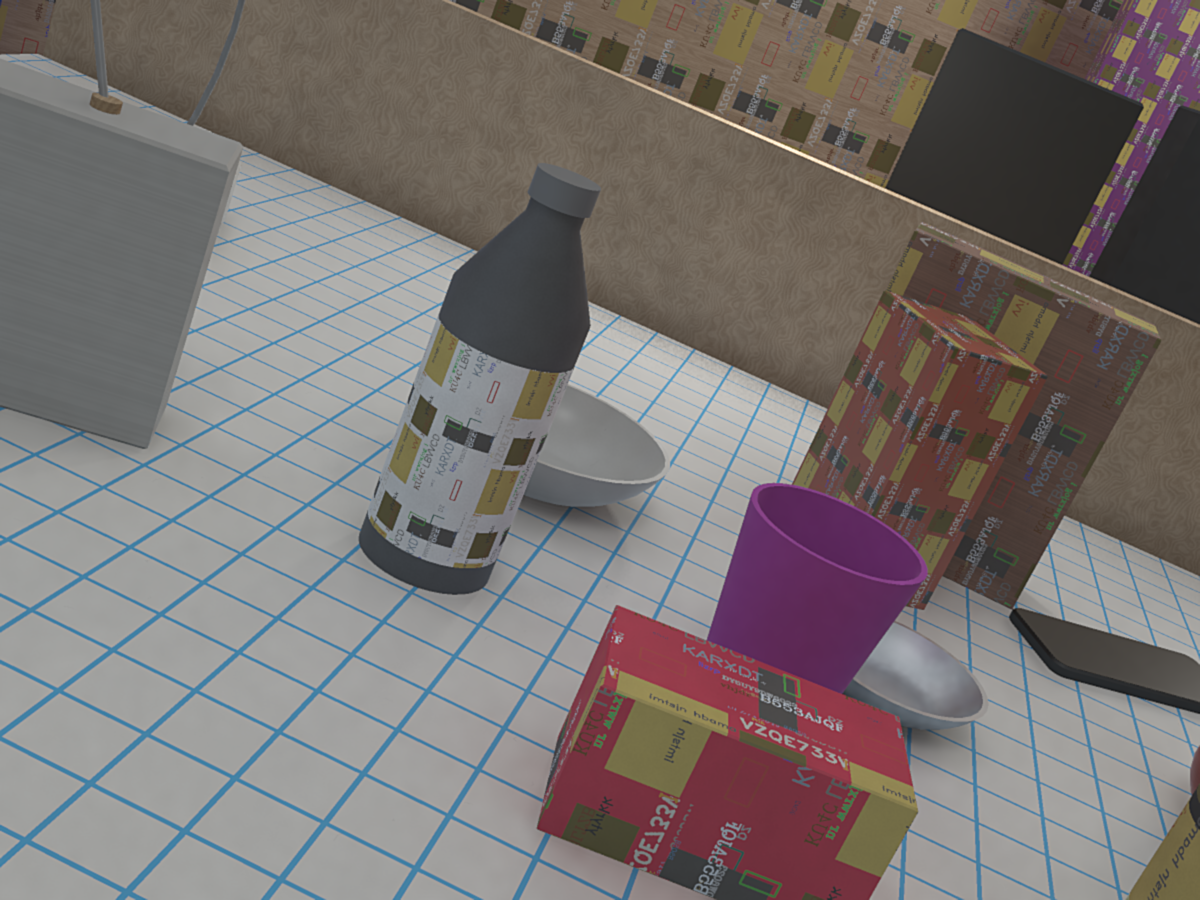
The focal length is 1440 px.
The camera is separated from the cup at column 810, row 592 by 621 millimetres.
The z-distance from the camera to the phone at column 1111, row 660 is 908 millimetres.
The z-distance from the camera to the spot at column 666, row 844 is 534 millimetres.
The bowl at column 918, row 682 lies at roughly 773 millimetres from the camera.
